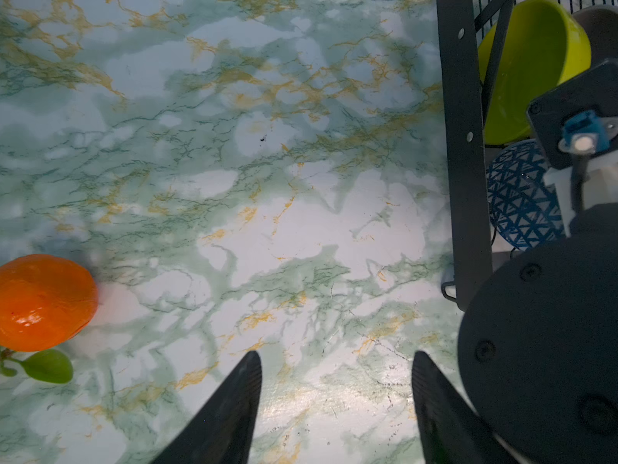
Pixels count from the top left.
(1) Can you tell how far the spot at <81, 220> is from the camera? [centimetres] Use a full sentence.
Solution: The z-distance from the camera to the spot at <81, 220> is 24.5 cm.
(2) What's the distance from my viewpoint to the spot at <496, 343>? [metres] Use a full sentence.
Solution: The spot at <496, 343> lies at roughly 0.070 m from the camera.
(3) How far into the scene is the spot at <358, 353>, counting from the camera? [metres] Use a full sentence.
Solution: The spot at <358, 353> sits 0.264 m from the camera.
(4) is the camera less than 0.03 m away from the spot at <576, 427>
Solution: no
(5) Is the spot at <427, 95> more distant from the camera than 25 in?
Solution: no
